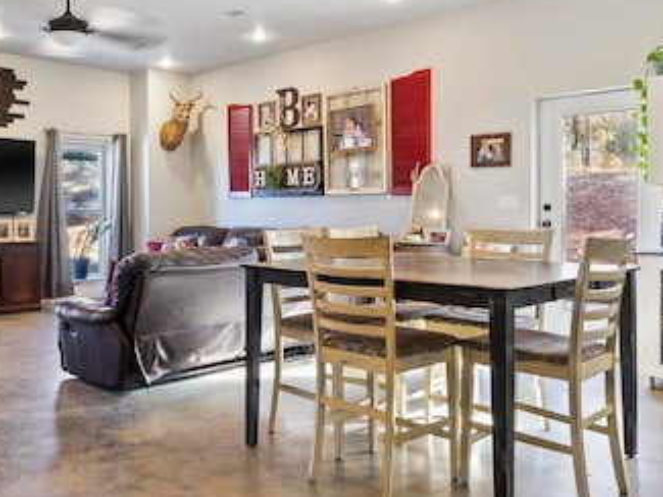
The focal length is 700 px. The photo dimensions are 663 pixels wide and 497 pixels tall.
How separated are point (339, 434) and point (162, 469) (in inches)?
31.3

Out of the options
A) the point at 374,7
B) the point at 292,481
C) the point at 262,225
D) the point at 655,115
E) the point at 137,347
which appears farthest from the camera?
the point at 262,225

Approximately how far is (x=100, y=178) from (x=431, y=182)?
14.0 ft

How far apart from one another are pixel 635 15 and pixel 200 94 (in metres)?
4.90

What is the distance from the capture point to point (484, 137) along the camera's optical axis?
6175 millimetres

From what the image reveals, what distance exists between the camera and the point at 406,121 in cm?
667

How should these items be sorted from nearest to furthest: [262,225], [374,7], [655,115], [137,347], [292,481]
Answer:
[292,481], [137,347], [655,115], [374,7], [262,225]

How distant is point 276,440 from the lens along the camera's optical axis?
3372mm

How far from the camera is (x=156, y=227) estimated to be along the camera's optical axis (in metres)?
8.30

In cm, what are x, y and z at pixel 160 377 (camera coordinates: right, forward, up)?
(-108, 428, -82)

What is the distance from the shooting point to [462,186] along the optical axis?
6339mm

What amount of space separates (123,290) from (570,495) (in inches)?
101

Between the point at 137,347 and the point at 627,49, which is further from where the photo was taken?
the point at 627,49

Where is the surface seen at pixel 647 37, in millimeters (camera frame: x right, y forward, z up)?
(2182, 5301, 1497)

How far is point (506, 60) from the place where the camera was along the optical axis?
238 inches

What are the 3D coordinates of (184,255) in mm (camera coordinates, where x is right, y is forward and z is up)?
(-935, 4306, -45)

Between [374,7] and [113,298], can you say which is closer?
[113,298]

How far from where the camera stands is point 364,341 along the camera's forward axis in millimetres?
2881

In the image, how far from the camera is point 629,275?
326cm

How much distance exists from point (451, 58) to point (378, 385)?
3.49 m

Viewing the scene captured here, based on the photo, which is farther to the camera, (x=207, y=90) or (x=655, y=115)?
(x=207, y=90)

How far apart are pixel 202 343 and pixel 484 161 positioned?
9.90 ft

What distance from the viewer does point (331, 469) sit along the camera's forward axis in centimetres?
305
